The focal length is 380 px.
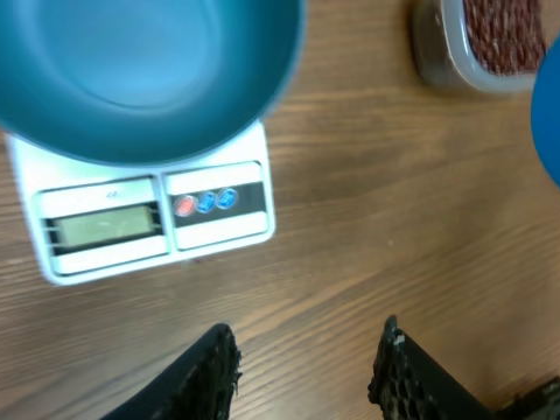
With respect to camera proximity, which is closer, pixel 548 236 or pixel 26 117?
pixel 26 117

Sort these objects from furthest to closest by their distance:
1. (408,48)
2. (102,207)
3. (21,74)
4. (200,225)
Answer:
(408,48), (200,225), (102,207), (21,74)

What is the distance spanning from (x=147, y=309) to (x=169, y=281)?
24 mm

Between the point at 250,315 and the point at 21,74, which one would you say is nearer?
the point at 21,74

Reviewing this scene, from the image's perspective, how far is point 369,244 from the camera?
33.9 centimetres

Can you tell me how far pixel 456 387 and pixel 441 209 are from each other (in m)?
0.331

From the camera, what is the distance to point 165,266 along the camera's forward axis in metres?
0.282

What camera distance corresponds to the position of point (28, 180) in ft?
0.768

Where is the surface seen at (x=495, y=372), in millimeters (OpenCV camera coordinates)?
(242, 183, 403)

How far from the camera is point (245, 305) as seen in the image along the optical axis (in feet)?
0.997

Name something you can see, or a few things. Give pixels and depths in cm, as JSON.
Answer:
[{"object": "scale", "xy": [148, 222], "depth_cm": 26.0}, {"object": "bowl", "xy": [113, 70], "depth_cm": 23.0}]

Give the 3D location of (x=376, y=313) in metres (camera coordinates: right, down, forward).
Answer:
(0.090, 0.096, 0.345)

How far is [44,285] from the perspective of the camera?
258 mm

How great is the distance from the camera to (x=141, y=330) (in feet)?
0.916

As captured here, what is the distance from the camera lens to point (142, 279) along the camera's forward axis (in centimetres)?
27.7

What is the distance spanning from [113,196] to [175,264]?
2.60 inches

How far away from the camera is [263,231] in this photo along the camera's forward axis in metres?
0.290

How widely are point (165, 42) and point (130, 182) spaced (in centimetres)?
9.0
